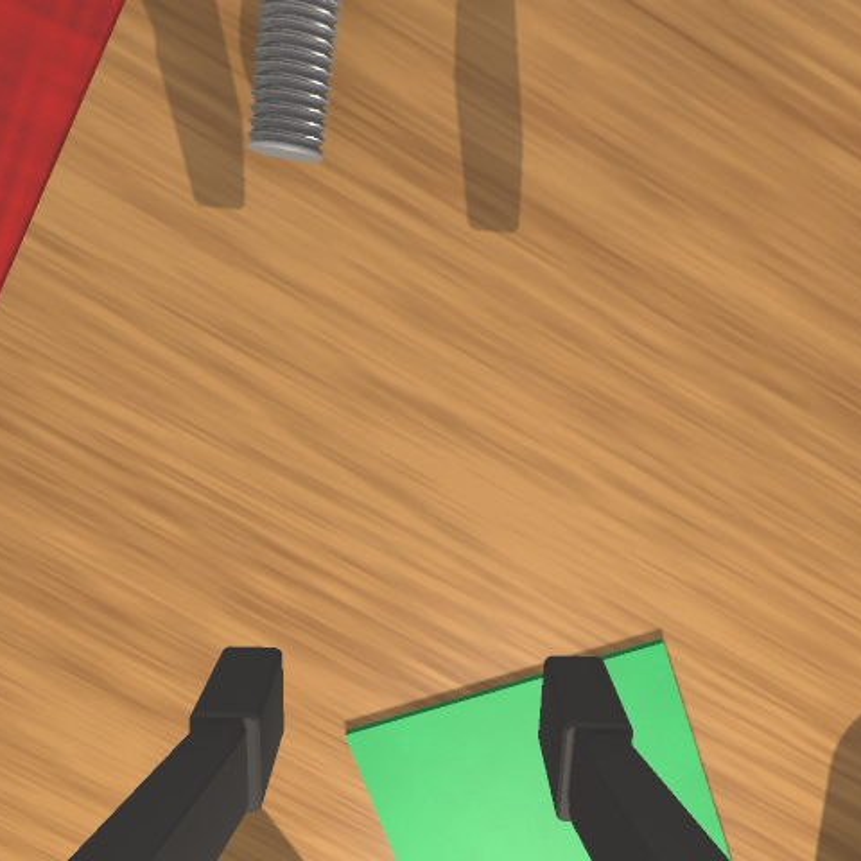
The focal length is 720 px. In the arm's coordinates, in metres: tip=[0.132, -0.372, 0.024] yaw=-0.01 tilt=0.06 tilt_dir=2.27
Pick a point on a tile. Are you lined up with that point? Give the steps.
Tile: pixel (494, 768)
Where the gripper would land: (425, 557)
Error right in the picture ~ 0.020 m
Error up in the picture ~ -0.057 m
Picture right, in the arm's axes = (cos(yaw), sin(yaw)) = (cos(-0.01), sin(-0.01)) = (1.000, -0.010)
Picture up, in the arm's axes = (-sin(yaw), cos(yaw)) = (0.010, 1.000)
Move = error right * picture right + error up * picture up = 0.020 * (1.000, -0.010) + (-0.057) * (0.010, 1.000) = (0.019, -0.057) m
New position = tip + move = (0.132, -0.372) + (0.019, -0.057) = (0.151, -0.429) m
Length of the move = sqrt(0.019**2 + (-0.057)**2) = 0.060 m
Lined up (within 0.02 m)? 0.060 >= 0.02, so no
